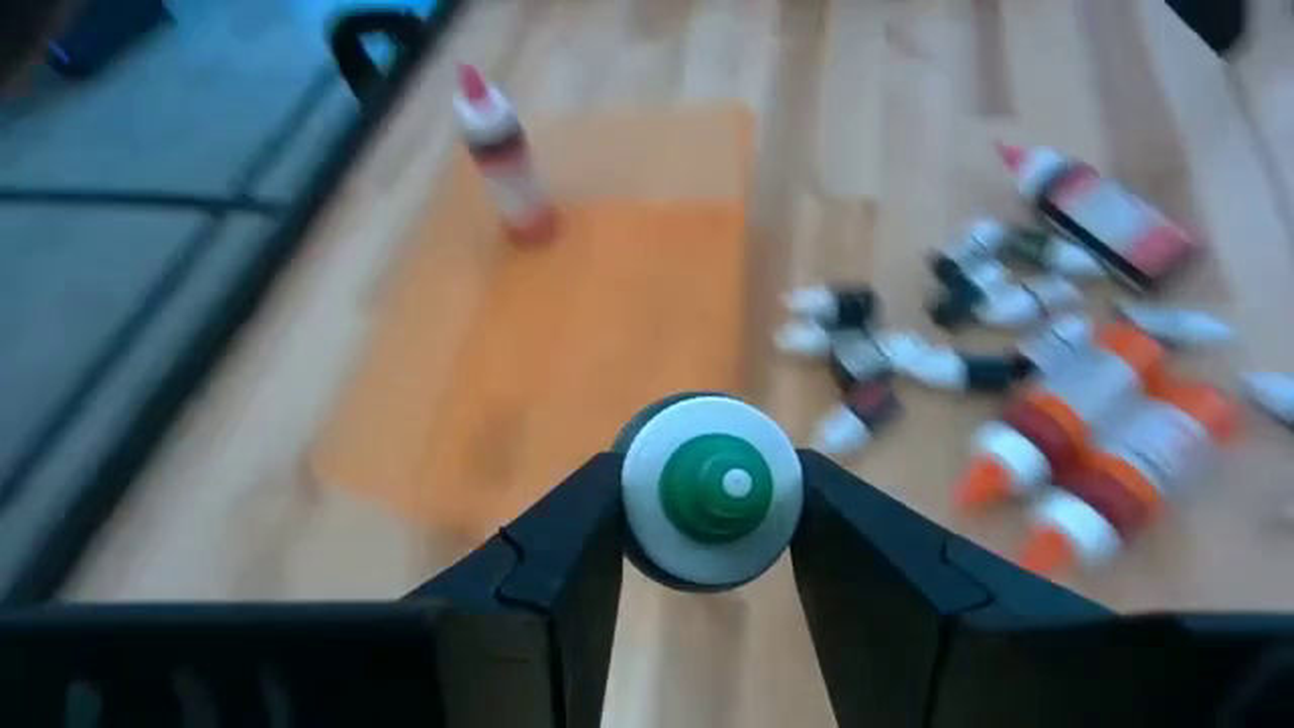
If you covered the right half of this photo with your hand, would most of the white cap at pixel (842,433) still be visible?
[A] yes [B] no
Answer:
B
If each object's y is its pixel distance from the top edge of the image, which is farther from zero, the bottle at pixel (482,108) or the white cap at pixel (842,433)?
[A] the white cap [B] the bottle
Answer:
A
Suppose the image is cut in two down the middle and only the left piece is saved. Is the white cap at pixel (842,433) in the saved piece?
[A] no [B] yes
Answer:
A
